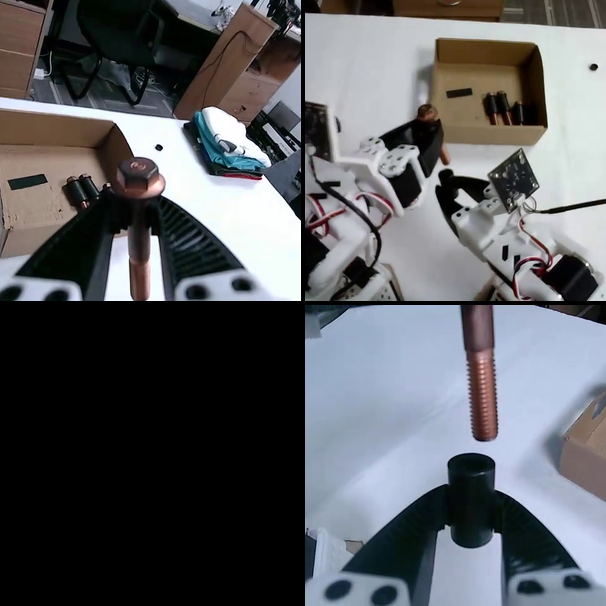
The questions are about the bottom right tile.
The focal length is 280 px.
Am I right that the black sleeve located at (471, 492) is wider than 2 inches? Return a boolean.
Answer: false
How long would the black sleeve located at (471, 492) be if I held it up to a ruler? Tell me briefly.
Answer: Probably 1.8 inches.
